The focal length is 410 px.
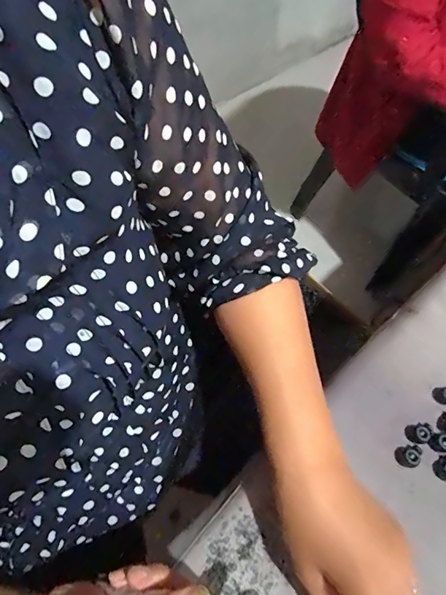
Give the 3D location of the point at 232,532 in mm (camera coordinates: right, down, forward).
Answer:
(6, 183, 325)

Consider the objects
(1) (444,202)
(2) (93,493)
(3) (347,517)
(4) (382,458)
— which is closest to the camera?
(3) (347,517)

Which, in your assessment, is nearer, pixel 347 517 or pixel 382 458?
pixel 347 517

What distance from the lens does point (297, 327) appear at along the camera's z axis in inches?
13.59

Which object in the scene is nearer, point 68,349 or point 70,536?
point 68,349

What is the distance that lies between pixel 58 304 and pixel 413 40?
655mm

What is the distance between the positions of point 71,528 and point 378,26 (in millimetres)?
754

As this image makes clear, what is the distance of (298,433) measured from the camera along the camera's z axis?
0.988 feet

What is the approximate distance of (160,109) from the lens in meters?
0.225

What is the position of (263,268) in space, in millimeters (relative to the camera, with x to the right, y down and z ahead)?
(32, -24, 330)

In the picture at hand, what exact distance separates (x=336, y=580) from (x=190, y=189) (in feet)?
0.868

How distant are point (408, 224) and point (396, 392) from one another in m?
0.645

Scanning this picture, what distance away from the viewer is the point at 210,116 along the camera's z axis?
26.7 cm

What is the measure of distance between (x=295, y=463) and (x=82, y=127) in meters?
0.252

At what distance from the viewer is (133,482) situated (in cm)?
35.8

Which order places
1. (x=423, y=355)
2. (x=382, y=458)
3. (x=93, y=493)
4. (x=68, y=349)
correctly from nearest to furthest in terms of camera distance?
(x=68, y=349) < (x=93, y=493) < (x=382, y=458) < (x=423, y=355)

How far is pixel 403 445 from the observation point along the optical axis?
0.369 m

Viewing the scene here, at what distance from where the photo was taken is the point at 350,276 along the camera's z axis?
1126mm

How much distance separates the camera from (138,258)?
26.2 cm

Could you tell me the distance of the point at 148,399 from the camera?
338 mm

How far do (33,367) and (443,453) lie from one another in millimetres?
338

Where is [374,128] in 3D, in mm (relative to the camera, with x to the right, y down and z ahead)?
(314, -354, 857)

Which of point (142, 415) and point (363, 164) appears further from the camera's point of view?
point (363, 164)
